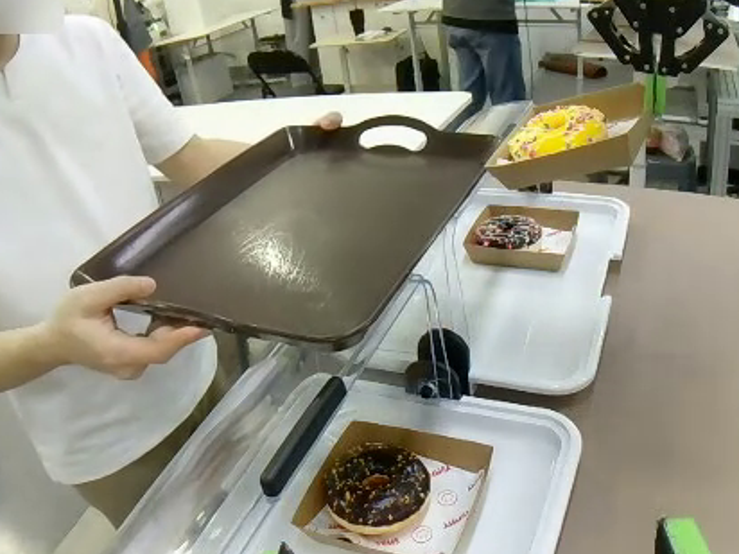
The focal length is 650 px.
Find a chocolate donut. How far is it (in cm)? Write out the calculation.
Location: (379, 484)
Endpoints: (327, 488), (429, 488)
Apparent size = 429 − 327 = 102 px
Physical size ≈ 8.8 cm
Distance from the camera = focal length × physical size / apparent size = 650 × 8.8 / 102 = 56.1 cm
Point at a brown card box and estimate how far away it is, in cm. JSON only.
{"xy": [460, 452], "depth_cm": 59.0}
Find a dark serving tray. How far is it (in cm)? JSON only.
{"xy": [300, 210], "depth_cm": 61.8}
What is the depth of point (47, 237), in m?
0.57
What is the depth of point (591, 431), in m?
0.62
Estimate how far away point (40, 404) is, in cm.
65.4
